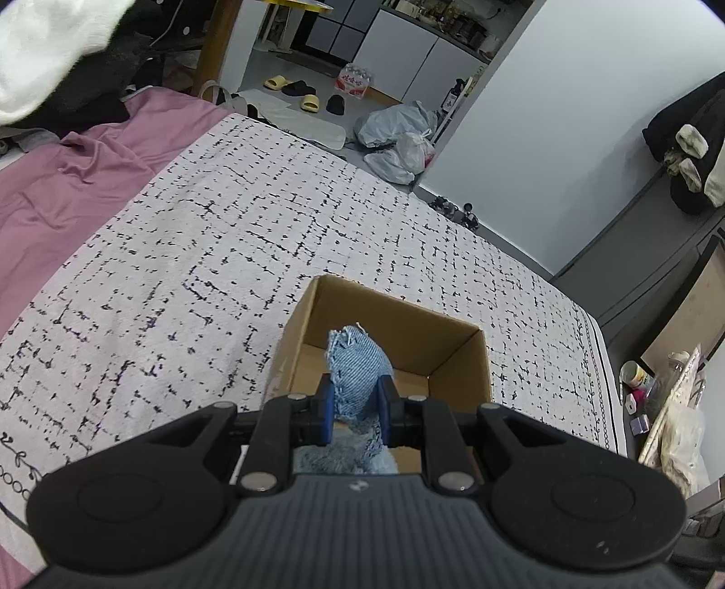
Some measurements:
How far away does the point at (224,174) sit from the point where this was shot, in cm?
about 43.3 cm
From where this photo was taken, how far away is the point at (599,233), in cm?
about 138.1 cm
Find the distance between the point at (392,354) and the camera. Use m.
about 0.319 m
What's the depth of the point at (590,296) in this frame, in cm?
about 130.7 cm
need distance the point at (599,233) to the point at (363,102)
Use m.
about 1.765 m
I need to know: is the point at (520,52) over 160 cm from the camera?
no
